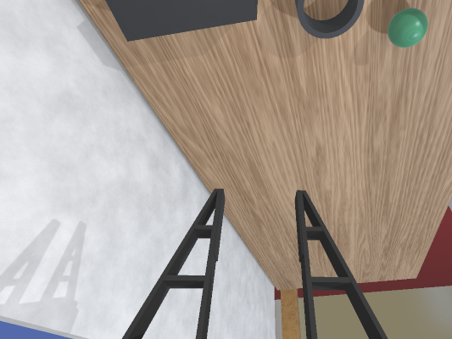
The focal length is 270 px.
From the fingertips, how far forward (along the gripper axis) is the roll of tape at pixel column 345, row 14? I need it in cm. 37.0 centimeters
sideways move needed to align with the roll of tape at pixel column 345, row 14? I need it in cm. 12.3 centimeters right
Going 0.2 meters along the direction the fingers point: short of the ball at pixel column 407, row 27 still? yes
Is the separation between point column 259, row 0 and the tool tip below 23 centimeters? no
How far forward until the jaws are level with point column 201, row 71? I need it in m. 0.386 meters
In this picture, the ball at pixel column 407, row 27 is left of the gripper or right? right
